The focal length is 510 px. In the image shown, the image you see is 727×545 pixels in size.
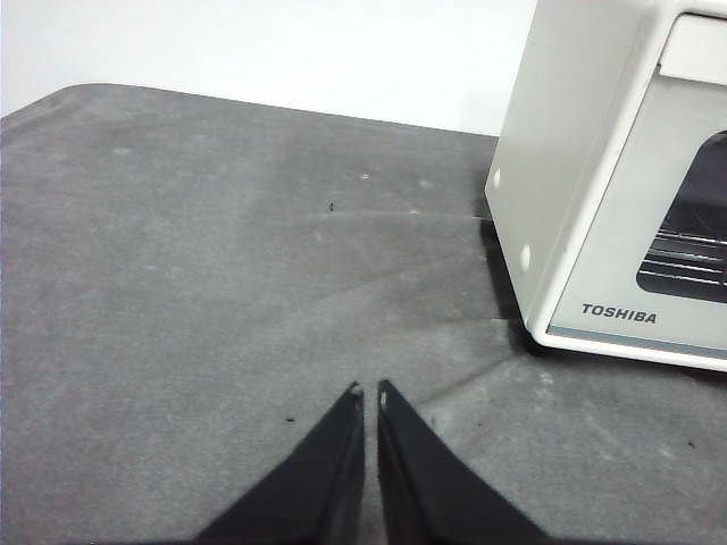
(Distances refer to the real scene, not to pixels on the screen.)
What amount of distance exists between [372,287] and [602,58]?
0.198 meters

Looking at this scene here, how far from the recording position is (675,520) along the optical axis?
0.784 ft

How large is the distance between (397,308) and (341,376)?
78mm

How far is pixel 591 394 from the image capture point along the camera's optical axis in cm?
30.3

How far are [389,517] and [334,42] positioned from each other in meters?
0.639

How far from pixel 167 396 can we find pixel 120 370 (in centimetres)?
3.3

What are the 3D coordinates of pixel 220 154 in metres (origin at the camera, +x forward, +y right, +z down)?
(0.533, -0.156, -0.122)

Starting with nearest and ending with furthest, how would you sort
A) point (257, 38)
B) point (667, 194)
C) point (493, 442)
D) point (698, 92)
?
point (698, 92), point (667, 194), point (493, 442), point (257, 38)

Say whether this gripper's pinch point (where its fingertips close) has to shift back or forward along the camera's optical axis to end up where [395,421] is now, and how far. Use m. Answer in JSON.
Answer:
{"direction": "back", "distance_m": 0.026}

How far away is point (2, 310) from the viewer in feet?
0.981

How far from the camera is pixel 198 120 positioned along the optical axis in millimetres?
606

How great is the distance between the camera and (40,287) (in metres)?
0.320

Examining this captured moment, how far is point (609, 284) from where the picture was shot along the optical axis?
0.894 feet

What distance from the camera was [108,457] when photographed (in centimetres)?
23.0

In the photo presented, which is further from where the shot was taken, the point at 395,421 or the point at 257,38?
the point at 257,38

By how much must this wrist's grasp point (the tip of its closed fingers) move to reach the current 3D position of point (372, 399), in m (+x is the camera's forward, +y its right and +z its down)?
(0.150, -0.001, 0.037)

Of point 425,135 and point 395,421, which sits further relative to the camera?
point 425,135

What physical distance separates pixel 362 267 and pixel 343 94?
0.371m

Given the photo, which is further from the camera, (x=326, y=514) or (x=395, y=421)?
(x=395, y=421)

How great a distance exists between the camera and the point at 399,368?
0.301 m

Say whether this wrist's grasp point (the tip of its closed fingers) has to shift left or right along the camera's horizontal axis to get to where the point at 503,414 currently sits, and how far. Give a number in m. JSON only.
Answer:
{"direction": "right", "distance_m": 0.070}

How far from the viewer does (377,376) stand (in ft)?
0.963

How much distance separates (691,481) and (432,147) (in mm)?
468

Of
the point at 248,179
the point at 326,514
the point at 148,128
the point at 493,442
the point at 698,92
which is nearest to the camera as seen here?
the point at 326,514

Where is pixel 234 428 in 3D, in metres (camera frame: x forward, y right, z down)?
(0.251, -0.067, 0.076)

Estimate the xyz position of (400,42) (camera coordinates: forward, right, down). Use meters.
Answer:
(0.641, 0.035, -0.286)

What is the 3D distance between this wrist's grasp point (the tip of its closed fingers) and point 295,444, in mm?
140
